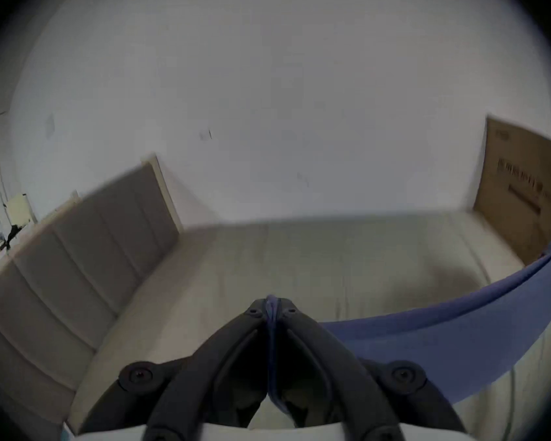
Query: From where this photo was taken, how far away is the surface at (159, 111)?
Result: 0.572 m.
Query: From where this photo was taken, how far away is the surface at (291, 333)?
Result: 0.074 m.
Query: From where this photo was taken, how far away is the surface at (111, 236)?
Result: 0.436 m.
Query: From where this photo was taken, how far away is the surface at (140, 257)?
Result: 0.546 m.
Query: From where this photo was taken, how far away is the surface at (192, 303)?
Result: 0.414 m.
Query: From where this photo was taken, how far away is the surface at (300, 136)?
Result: 0.602 m.
